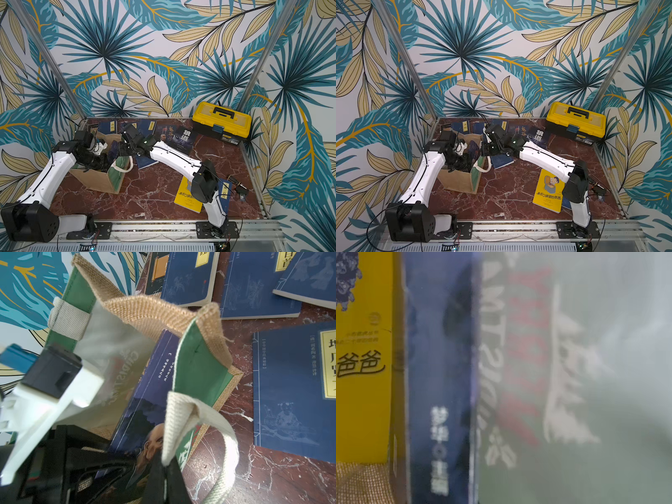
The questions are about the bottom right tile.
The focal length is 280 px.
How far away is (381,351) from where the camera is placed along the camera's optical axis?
19.4 centimetres

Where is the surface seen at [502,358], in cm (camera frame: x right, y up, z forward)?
(-0.2, 0.9, 13.6)

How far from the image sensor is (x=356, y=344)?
18.3 centimetres

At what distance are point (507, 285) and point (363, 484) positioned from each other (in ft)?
0.540

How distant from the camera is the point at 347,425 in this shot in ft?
0.635

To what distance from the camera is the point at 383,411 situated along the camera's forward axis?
0.205m

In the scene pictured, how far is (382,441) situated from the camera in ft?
0.687

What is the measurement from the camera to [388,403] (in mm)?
206

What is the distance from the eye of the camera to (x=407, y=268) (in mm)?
42

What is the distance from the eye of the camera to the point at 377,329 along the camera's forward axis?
7.40 inches

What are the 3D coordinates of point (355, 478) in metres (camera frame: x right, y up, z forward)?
(-0.108, -0.069, 0.192)

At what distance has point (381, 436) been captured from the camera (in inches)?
8.19

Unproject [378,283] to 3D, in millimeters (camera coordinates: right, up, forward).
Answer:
(-89, 63, 180)
